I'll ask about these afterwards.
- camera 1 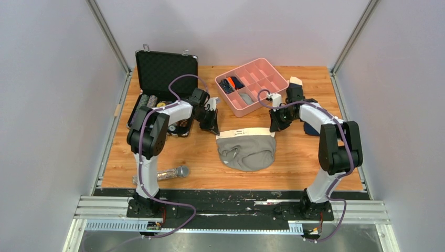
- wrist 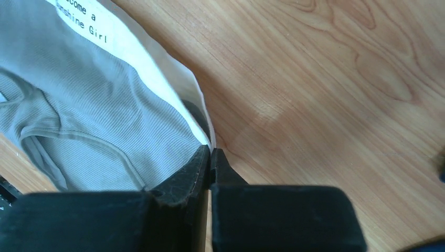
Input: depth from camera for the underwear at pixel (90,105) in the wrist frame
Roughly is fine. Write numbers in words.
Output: nineteen centimetres
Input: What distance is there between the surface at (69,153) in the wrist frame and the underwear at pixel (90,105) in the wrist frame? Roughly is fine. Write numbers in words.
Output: seven centimetres
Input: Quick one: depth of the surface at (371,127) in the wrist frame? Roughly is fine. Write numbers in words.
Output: fifteen centimetres
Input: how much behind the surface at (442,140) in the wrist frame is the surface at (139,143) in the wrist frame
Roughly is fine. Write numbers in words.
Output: six centimetres
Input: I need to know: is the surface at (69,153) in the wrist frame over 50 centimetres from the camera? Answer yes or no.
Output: no
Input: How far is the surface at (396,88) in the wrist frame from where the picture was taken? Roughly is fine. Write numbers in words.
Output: fourteen centimetres
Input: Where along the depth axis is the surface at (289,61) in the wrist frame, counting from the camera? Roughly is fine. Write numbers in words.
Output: fifteen centimetres
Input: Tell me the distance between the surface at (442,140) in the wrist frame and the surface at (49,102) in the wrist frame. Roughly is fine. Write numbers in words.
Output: thirty-two centimetres
